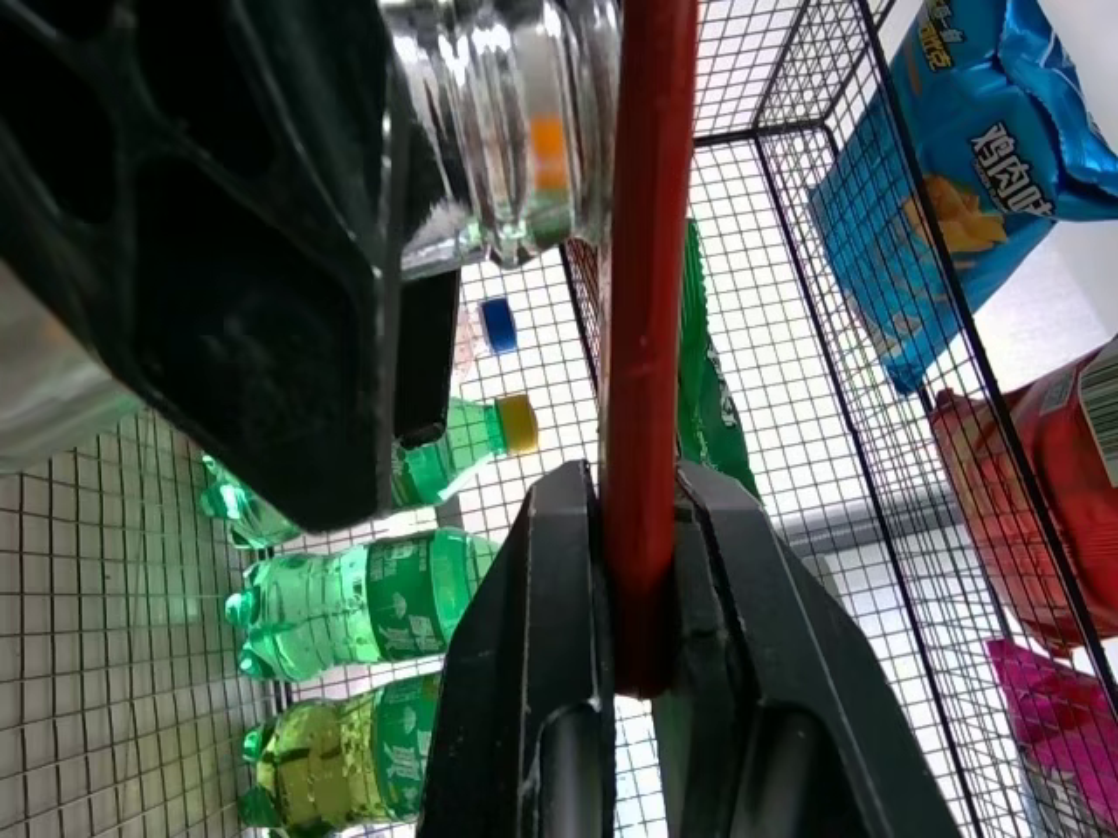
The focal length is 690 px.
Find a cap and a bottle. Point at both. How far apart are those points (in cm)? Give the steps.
Cap: pixel (514, 409), depth ≈ 34.6 cm
Bottle: pixel (381, 601), depth ≈ 31.3 cm
Offset across the image ≈ 10.6 cm
Depth offset = 34.6 - 31.3 = 3.3 cm
Total distance = √(offset across the image² + depth offset²) = √(10.6² + 3.3²) = 11.1 cm
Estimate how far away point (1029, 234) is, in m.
0.300
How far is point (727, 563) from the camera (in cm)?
6.9
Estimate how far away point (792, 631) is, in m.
0.063
